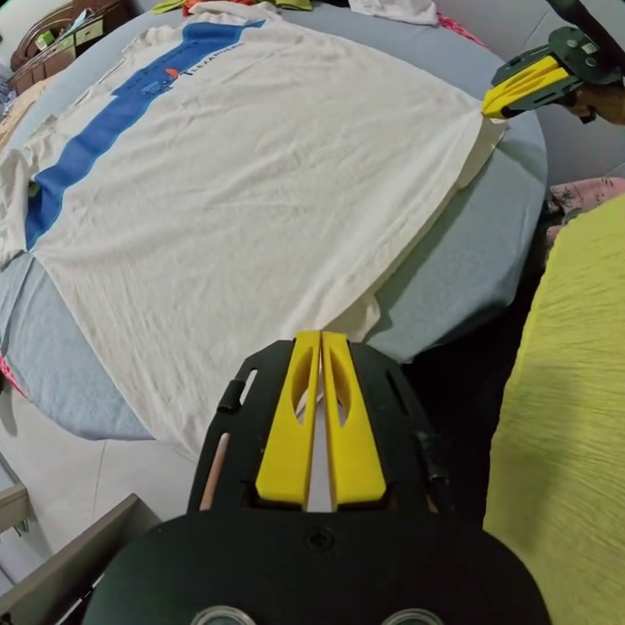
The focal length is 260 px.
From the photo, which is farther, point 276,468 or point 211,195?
point 211,195

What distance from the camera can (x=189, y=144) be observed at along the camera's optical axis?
0.251 m

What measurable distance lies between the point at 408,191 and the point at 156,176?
0.275 m

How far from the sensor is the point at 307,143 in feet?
0.810

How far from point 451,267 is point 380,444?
0.713 ft

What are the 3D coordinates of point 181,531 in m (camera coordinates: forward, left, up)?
(0.040, 0.031, -0.049)

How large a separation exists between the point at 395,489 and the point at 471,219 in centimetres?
28.0

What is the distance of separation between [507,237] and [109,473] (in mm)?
1690

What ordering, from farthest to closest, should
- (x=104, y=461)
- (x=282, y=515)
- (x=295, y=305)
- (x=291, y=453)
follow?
(x=104, y=461) → (x=295, y=305) → (x=291, y=453) → (x=282, y=515)

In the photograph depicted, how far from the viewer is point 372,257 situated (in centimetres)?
22.3

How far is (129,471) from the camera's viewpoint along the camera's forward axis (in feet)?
3.014

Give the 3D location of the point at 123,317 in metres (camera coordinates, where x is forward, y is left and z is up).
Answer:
(0.219, 0.190, -0.001)

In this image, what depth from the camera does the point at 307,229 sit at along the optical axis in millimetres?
231

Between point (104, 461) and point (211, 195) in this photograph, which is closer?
point (211, 195)

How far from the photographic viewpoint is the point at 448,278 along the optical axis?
22.9cm

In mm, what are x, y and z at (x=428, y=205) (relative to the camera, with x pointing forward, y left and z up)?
(235, -116, 111)

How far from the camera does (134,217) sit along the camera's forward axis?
237 mm

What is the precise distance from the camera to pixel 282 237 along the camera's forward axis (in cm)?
23.0

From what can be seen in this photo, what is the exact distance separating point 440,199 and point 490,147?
14.6 centimetres

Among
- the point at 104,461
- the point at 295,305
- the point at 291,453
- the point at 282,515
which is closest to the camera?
the point at 282,515

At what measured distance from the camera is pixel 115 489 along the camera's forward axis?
89.0cm

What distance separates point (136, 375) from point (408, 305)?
267 millimetres

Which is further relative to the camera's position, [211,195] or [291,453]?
[211,195]
